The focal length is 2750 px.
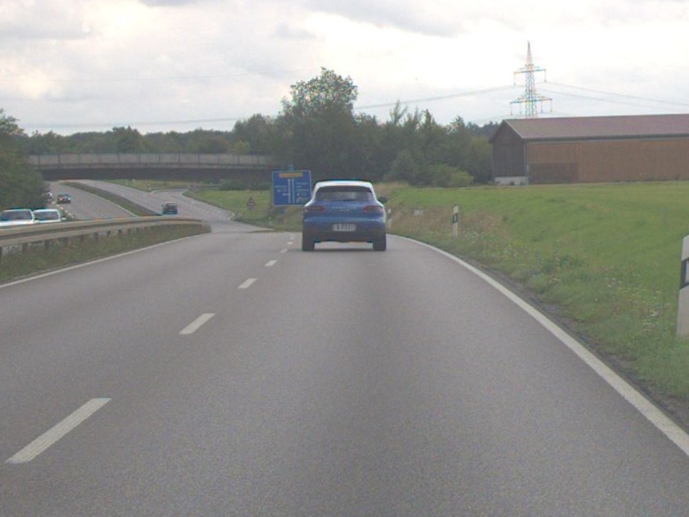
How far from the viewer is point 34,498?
13054 millimetres

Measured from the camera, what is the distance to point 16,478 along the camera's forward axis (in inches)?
547

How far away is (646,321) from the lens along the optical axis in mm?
26452

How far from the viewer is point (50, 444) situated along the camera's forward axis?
15.5m

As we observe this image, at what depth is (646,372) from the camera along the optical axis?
69.4 feet

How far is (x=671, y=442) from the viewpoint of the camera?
15.6 meters

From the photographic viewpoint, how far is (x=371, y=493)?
13.2m

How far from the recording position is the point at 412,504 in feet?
41.9

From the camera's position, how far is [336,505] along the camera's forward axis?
1283cm
